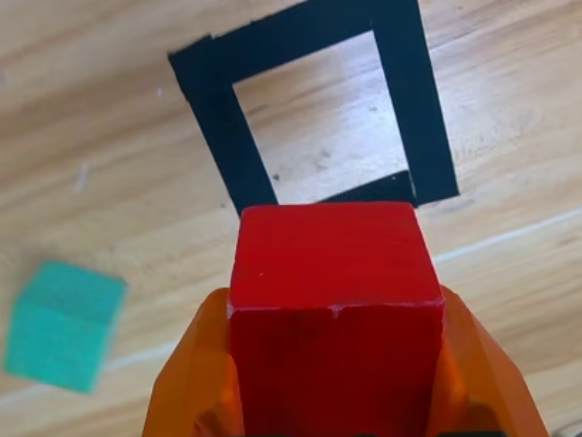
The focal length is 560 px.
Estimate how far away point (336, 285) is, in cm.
11.0
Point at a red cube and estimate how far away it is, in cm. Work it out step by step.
Pixel: (332, 315)
Edges: (229, 323), (443, 323)
Apparent span = 443 - 229 = 214 px
Actual span ~ 4.1 cm
Distance from the camera = focal length * actual span / apparent span = 560 * 4.1 / 214 = 10.7 cm
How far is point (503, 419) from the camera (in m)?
0.093
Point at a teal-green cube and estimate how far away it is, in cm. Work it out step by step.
Pixel: (61, 328)
Edges: (44, 383), (78, 267)
Apparent span = sqrt((78 - 44)**2 + (383 - 267)**2) = 121 px
Actual span ~ 5.6 cm
Distance from the camera = focal length * actual span / apparent span = 560 * 5.6 / 121 = 25.9 cm
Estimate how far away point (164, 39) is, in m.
0.227
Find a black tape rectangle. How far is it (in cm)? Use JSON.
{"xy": [313, 88], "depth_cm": 23.8}
